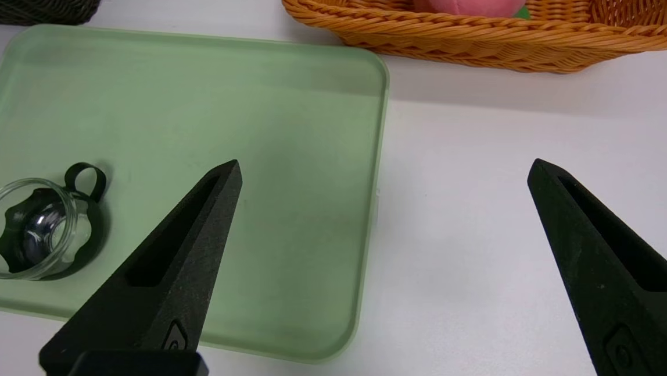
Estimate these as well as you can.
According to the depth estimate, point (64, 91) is 38.1 centimetres from the camera.
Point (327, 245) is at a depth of 30.9 centimetres.
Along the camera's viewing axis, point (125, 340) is 6.3 centimetres out.
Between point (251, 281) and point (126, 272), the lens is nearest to point (126, 272).
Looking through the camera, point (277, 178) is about 33.1 centimetres away.
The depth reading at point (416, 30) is 26.0 centimetres.
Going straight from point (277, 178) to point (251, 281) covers 8.8 centimetres.
